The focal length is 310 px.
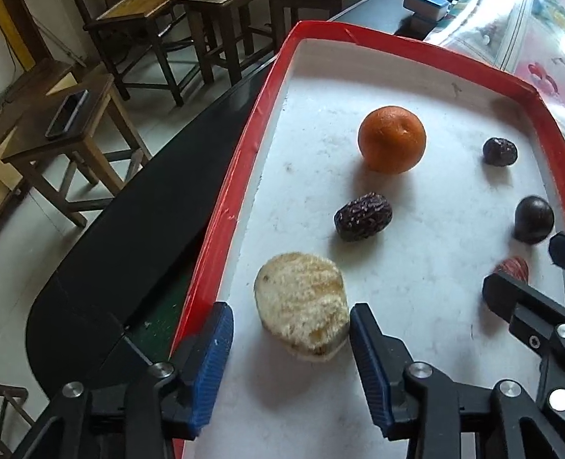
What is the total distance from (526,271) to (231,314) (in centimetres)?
14.0

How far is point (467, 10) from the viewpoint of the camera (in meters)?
0.229

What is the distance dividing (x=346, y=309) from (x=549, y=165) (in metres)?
0.192

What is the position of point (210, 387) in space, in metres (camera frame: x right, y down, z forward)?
(-0.022, 0.048, 0.085)

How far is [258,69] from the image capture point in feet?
0.715

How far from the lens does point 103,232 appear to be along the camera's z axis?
16.1cm

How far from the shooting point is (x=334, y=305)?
0.105 m

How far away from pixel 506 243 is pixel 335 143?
114 mm

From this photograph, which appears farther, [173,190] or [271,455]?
[173,190]

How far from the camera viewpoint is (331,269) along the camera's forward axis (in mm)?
112

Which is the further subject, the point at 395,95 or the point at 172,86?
the point at 172,86

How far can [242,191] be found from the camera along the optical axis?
14.0cm

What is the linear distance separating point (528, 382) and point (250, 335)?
142mm

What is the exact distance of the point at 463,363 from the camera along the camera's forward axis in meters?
0.116

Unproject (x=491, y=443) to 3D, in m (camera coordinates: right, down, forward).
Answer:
(0.051, 0.053, 0.051)

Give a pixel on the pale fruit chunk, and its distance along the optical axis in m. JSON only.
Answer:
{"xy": [302, 312], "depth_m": 0.103}

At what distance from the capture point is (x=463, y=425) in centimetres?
6.0

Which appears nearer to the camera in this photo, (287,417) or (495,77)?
(287,417)
